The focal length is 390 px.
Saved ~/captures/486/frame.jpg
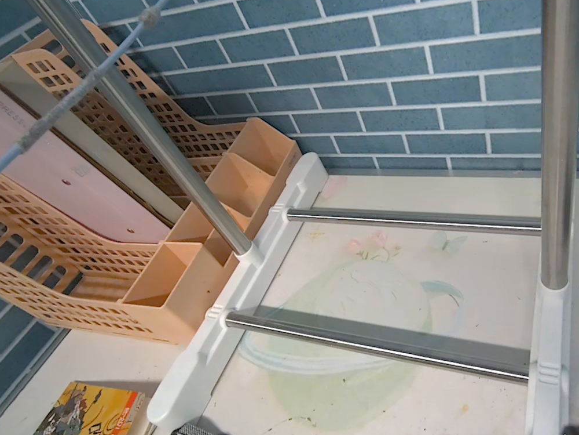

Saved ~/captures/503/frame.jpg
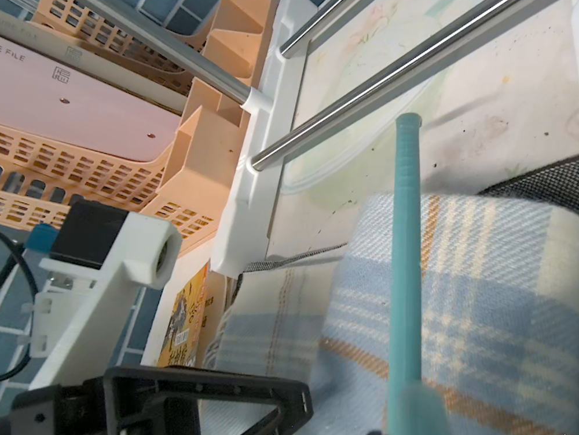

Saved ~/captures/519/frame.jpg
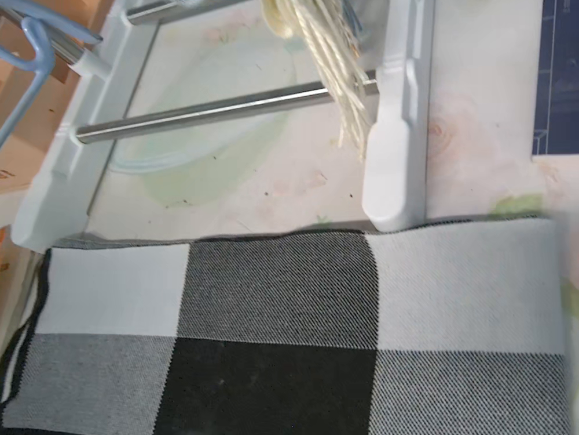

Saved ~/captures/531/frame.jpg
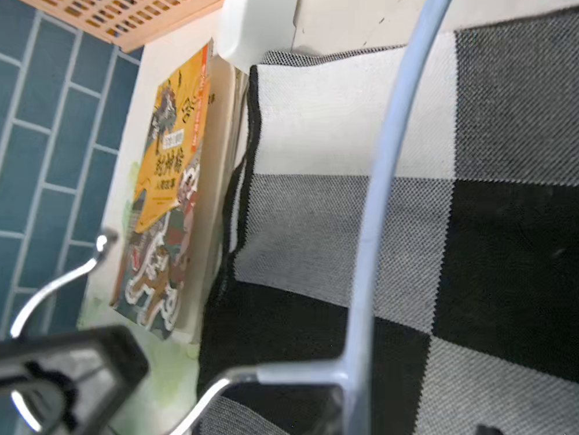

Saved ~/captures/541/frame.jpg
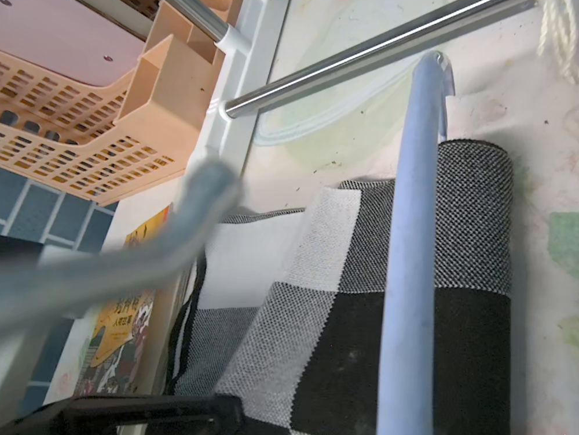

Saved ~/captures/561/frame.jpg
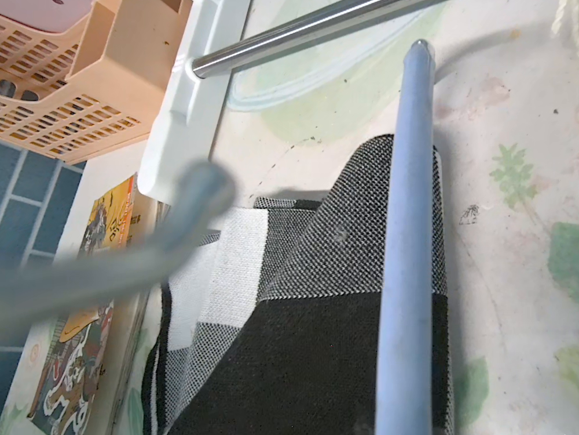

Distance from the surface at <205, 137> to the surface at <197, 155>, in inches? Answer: 0.7 inches
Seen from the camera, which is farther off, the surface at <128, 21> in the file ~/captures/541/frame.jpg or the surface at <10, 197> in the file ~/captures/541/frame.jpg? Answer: the surface at <10, 197> in the file ~/captures/541/frame.jpg
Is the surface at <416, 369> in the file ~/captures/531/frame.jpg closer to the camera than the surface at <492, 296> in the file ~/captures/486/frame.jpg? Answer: yes
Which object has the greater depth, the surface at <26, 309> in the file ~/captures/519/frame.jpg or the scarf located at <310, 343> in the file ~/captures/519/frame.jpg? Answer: the surface at <26, 309> in the file ~/captures/519/frame.jpg
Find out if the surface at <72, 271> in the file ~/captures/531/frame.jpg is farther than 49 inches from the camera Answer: no
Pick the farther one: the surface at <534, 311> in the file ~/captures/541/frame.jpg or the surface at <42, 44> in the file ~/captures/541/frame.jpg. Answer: the surface at <42, 44> in the file ~/captures/541/frame.jpg
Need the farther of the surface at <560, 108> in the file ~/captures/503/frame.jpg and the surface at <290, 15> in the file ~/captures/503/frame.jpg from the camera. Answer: the surface at <290, 15> in the file ~/captures/503/frame.jpg
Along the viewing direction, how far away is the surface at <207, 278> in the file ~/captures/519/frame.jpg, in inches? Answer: 13.8 inches
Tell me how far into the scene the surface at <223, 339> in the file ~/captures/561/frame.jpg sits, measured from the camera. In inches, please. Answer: 11.3 inches
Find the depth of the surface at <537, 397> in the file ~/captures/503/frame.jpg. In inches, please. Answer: 5.0 inches
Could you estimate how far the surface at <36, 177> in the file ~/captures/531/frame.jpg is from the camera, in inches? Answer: 23.1 inches
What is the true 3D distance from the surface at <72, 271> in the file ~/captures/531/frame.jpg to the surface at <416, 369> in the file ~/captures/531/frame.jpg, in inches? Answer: 21.7 inches
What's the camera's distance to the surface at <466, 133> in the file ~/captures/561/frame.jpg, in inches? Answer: 8.3 inches
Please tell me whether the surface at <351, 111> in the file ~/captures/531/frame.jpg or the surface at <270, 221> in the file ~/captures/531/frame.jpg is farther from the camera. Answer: the surface at <270, 221> in the file ~/captures/531/frame.jpg
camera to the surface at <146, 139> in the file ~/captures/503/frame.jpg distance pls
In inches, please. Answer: 22.1 inches
